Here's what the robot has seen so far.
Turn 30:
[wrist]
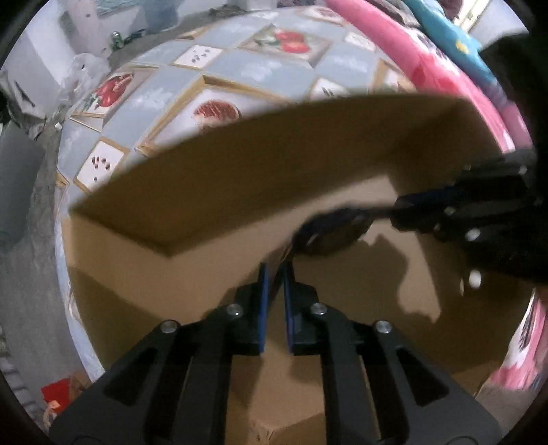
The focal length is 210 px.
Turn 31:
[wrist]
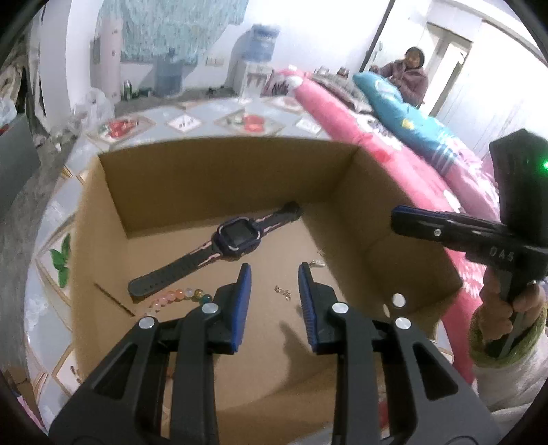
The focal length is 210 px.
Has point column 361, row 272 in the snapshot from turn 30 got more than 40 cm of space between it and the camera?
no
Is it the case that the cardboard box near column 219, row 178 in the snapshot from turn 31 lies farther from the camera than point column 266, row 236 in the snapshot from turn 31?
no
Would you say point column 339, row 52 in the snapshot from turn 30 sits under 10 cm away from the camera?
no
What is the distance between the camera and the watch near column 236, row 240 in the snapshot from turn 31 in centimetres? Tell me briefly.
It's about 22.6 cm away.
